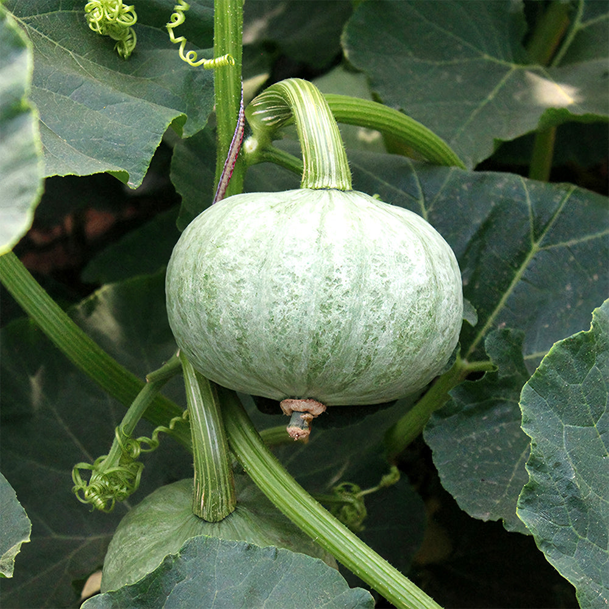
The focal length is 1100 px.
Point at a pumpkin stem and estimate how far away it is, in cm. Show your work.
Pixel: (207, 449)
Endpoints: (182, 351), (218, 520)
Apparent size = sqrt((218 - 182)^2 + (520 - 351)^2) = 173 px
Physical size ≈ 10.5 cm
Distance = focal length * physical size / apparent size = 1100 * 10.5 / 173 = 66.8 cm
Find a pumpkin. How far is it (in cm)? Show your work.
Pixel: (314, 298)
Endpoints: (165, 283), (460, 312)
Apparent size = sqrt((460 - 165)^2 + (312 - 283)^2) = 296 px
Physical size ≈ 16.3 cm
Distance = focal length * physical size / apparent size = 1100 * 16.3 / 296 = 60.6 cm
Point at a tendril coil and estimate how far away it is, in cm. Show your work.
Pixel: (119, 471)
Endpoints: (80, 502), (186, 410)
Apparent size = sqrt((186 - 80)^2 + (502 - 410)^2) = 140 px
Physical size ≈ 8.7 cm
Distance = focal length * physical size / apparent size = 1100 * 8.7 / 140 = 68.4 cm
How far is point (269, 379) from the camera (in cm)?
61.6
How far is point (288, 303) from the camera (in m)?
0.589
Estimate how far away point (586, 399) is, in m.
0.621
